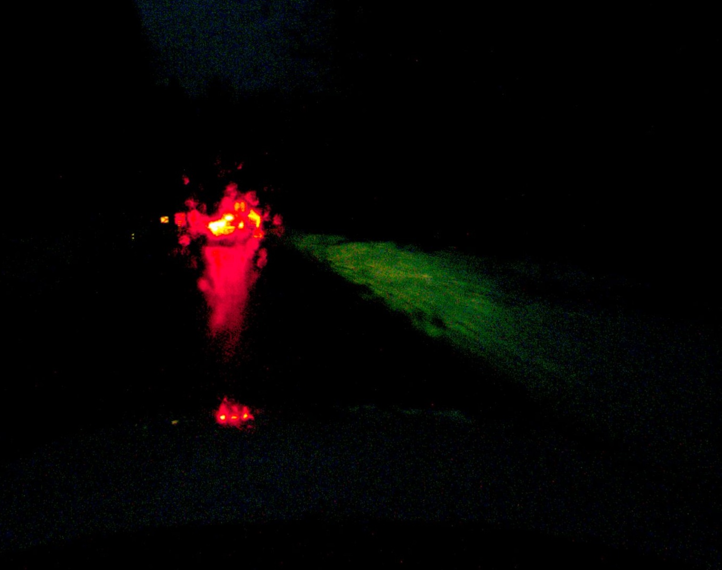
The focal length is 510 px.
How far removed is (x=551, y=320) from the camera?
22.3ft

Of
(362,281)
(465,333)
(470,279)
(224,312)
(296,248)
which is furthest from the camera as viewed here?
(296,248)

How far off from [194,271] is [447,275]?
6.43 meters

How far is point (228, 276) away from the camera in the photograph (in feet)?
39.3

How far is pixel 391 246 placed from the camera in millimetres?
15584

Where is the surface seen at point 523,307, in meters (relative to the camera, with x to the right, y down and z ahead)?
(2.19, 0.28, 7.44)

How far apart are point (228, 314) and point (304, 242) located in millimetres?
14346

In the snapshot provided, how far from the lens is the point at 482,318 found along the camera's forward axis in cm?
739

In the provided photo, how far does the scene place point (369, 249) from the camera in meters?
15.4

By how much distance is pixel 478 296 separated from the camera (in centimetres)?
849

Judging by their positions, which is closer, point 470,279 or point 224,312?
point 224,312

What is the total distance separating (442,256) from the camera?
1298cm

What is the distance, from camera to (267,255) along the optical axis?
56.0ft

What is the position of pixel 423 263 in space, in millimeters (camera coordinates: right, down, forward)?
(1455, -502, 12343)

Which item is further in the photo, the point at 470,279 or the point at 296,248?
the point at 296,248

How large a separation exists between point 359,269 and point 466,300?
4.81 m

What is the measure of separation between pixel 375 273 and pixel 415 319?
459 cm

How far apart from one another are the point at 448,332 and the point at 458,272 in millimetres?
4489

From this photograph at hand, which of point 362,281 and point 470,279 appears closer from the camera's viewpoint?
point 470,279

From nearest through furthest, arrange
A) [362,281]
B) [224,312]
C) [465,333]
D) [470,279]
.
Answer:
[465,333] < [224,312] < [470,279] < [362,281]

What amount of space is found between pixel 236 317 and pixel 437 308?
3.00 meters

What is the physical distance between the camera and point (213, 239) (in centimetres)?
2541

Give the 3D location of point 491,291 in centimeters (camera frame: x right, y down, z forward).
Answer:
(216, 8, 897)
